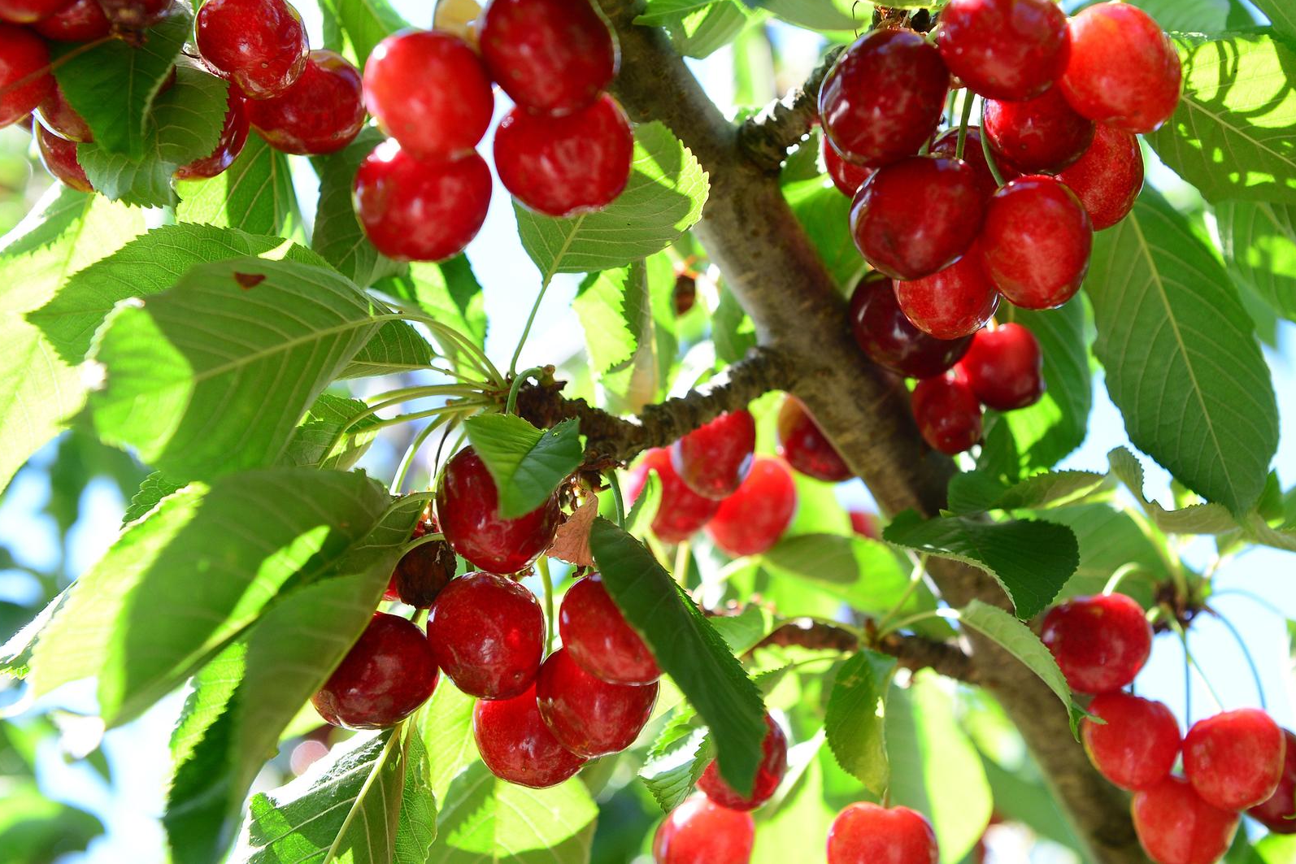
| sensor-to-dark red cherry seen at <1002, 39> distance | 295 millimetres |
| range the cherry seen at <545, 42> to the dark red cherry seen at <1002, 39> | 80 millimetres |
